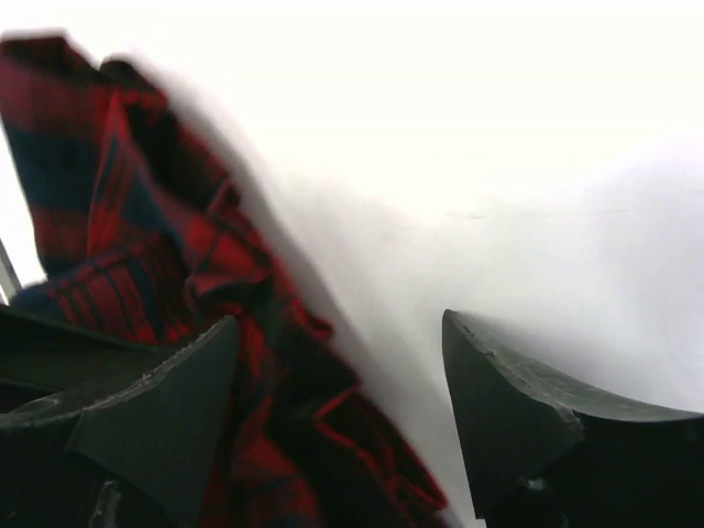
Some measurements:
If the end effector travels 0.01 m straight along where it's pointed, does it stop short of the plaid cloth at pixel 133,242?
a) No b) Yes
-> b
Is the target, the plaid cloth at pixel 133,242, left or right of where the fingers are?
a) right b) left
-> b
